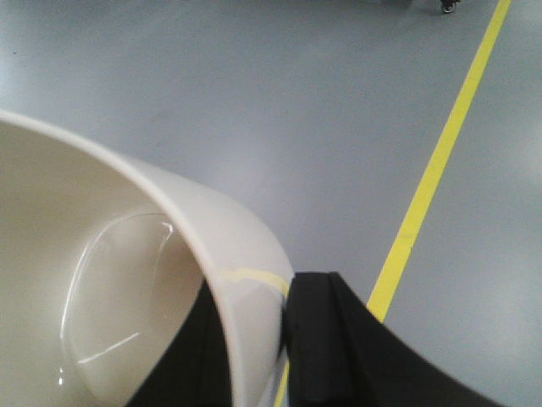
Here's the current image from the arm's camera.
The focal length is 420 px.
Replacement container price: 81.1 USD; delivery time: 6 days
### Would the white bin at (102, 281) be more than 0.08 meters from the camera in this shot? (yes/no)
Yes.

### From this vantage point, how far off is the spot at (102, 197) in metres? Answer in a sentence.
From the lens, the spot at (102, 197) is about 0.169 meters away.

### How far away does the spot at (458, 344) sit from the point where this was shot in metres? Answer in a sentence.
The camera sees the spot at (458, 344) at a depth of 1.056 meters.

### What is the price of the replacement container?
The replacement container costs 81.1 USD.

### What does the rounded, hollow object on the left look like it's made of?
Smooth, glossy plastic or ceramic

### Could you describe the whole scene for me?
A shiny cream-coloured container with a rounded rim fills the lower left, and black gripper fingers are at its edge. Behind it is a smooth grey floor with a yellow stripe running diagonally across it. A small part of something dark is visible at the top edge.

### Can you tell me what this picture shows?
A dark gripper is at the rim of a cream-coloured, rounded hollow container, with a grey floor marked by a yellow line behind it.

